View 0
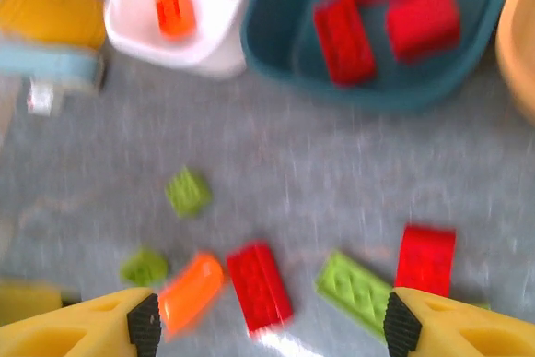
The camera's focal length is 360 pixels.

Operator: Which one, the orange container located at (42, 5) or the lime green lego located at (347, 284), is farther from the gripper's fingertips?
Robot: The orange container
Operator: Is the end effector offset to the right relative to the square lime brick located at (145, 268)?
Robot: Yes
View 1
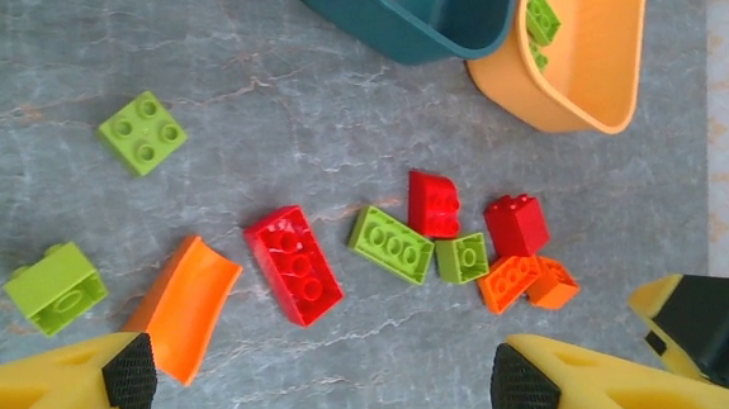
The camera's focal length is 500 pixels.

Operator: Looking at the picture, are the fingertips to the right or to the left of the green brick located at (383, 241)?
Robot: Left
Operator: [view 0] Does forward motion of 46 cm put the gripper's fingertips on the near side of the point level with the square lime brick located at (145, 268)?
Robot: No
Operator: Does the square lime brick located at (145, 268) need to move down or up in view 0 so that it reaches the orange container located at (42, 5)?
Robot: Up
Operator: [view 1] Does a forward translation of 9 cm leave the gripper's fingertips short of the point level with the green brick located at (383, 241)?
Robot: Yes
